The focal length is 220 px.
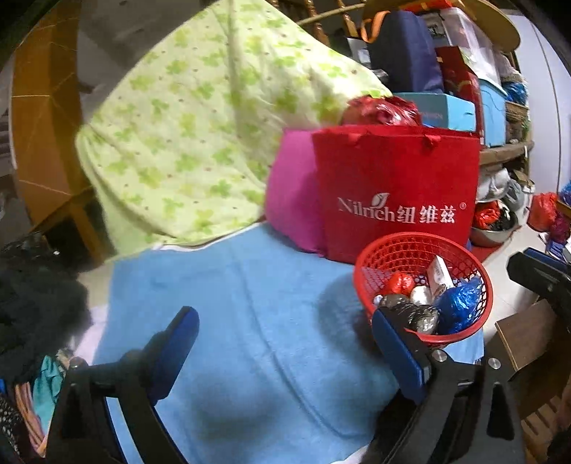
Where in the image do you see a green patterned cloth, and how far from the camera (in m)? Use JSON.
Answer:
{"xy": [197, 117], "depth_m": 0.942}

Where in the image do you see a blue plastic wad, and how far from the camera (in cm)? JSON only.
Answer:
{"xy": [459, 303], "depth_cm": 20.6}

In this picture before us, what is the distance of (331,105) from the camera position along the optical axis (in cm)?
64.0

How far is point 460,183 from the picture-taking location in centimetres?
30.7

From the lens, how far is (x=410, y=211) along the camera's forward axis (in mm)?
374

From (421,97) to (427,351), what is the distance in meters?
0.75

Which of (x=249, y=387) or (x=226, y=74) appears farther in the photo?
(x=226, y=74)

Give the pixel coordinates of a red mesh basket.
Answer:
[394,248]

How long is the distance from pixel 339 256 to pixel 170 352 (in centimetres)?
51.4

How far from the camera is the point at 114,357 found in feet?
1.28

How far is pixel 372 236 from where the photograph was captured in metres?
0.46

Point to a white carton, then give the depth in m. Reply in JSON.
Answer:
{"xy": [440, 276], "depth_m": 0.300}

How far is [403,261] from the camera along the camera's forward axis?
0.40 m

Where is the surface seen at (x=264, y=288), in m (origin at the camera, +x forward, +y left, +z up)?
(0.544, 0.053, -0.139)

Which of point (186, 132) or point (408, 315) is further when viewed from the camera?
point (186, 132)

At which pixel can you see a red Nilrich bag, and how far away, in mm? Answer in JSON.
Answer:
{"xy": [397, 194], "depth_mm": 365}

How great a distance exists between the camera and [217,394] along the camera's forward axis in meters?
0.30

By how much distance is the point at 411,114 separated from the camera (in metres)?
0.47

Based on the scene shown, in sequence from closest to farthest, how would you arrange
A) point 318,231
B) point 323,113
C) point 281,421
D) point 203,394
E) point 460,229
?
point 281,421
point 203,394
point 460,229
point 318,231
point 323,113

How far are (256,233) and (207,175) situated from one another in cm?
42.9

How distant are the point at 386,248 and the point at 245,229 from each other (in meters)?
0.66

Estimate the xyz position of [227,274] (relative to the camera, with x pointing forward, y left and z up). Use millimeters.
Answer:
(633, 170, -123)

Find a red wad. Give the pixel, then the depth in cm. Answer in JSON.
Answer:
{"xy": [399, 282], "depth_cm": 35.0}
